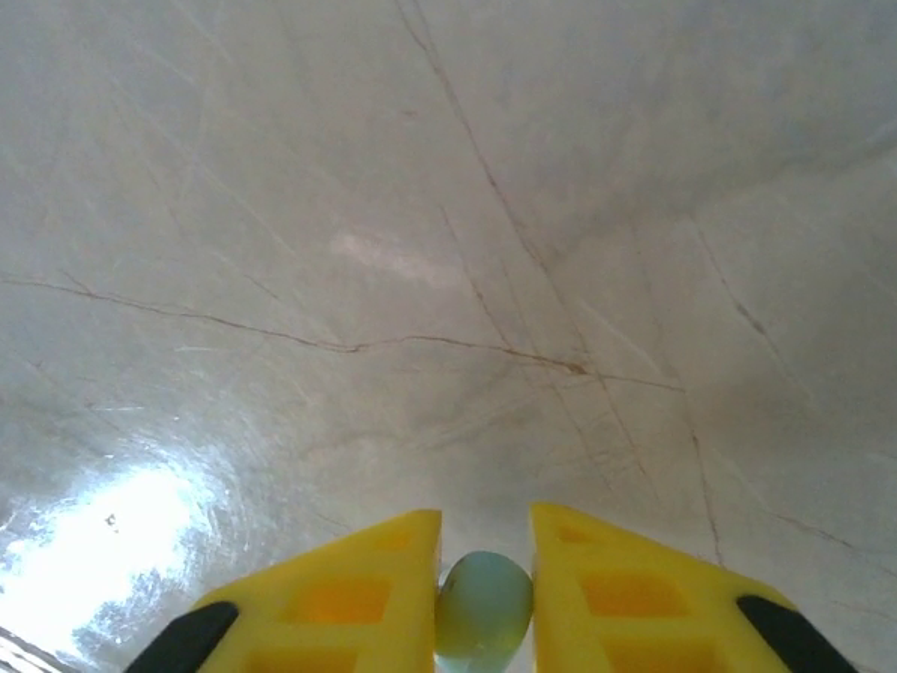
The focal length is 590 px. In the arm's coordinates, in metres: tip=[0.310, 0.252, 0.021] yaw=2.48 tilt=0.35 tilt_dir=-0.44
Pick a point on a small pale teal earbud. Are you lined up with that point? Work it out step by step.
Small pale teal earbud: at (484, 606)
Where the gripper would land: (483, 537)
Gap right in the image: about 0.003 m
Gap up in the image: about -0.001 m
Image right, in the arm's axes = (cos(yaw), sin(yaw)) = (cos(2.48), sin(2.48)) = (-0.789, 0.614)
Image up, in the arm's axes = (-sin(yaw), cos(yaw)) = (-0.614, -0.789)
Move = gap right * image right + gap up * image up = 0.003 * (-0.789, 0.614) + (-0.001) * (-0.614, -0.789) = (-0.002, 0.003) m
Goal = tip + move = (0.310, 0.252) + (-0.002, 0.003) = (0.308, 0.255) m
Length of the move = sqrt((-0.002)^2 + 0.003^2) = 0.004 m
Lined up (within 0.02 m)? 0.004 < 0.02, so yes
